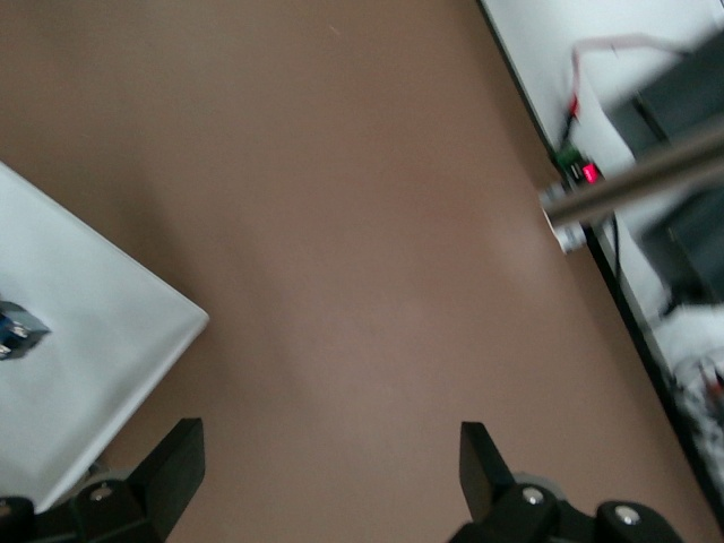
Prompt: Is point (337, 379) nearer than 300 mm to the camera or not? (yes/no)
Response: No.

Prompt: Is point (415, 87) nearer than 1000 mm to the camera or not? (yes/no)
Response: Yes.

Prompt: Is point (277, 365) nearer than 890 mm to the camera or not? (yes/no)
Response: Yes.

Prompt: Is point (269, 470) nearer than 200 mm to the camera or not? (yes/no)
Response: No.

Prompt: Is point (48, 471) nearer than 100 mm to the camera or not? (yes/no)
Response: No.

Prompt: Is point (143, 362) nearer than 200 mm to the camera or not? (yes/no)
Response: No.

